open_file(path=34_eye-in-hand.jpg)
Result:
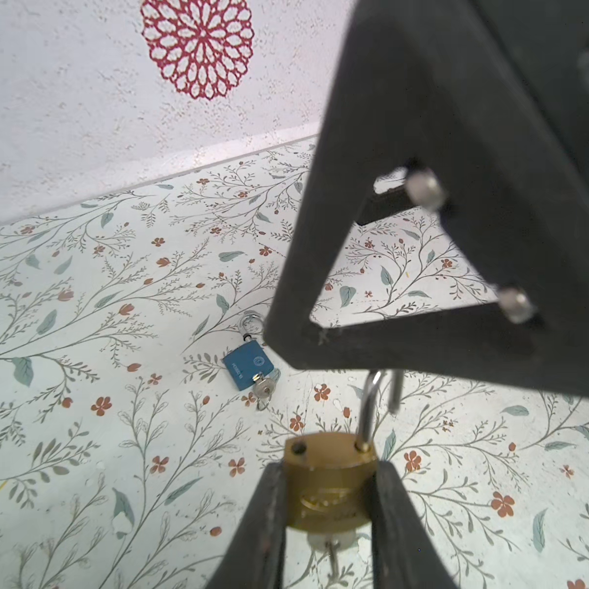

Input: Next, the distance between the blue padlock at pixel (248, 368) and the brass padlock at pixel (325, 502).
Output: 25.0cm.
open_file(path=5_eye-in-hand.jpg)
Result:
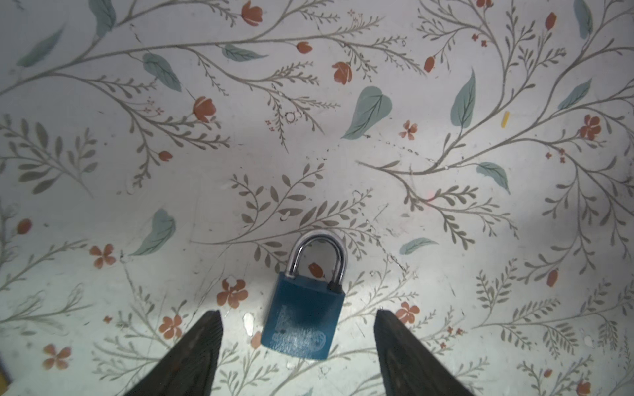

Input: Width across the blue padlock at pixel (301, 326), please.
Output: 3.7cm.
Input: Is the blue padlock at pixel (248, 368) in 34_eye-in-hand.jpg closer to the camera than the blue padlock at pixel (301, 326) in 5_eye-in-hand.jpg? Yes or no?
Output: No.
